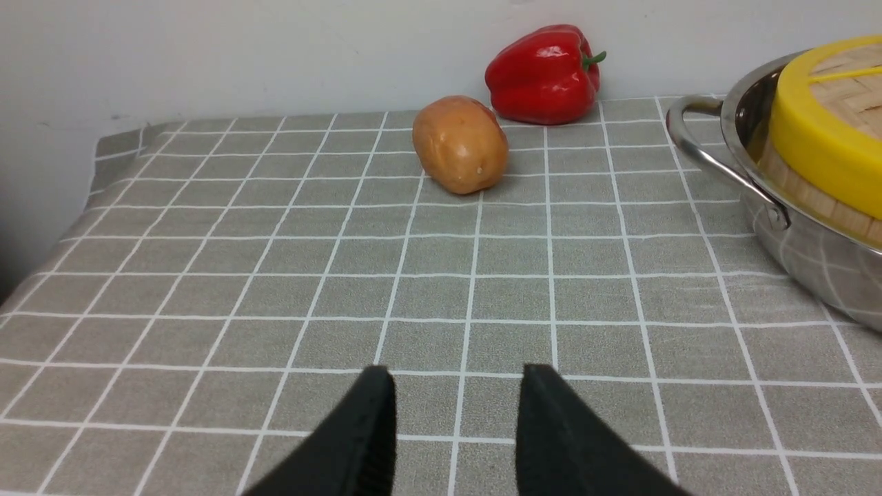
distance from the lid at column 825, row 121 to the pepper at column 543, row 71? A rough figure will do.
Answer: 228 mm.
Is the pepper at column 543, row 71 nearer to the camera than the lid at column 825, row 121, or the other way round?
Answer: The lid.
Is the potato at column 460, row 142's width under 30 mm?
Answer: No.
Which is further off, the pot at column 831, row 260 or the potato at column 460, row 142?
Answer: The potato.
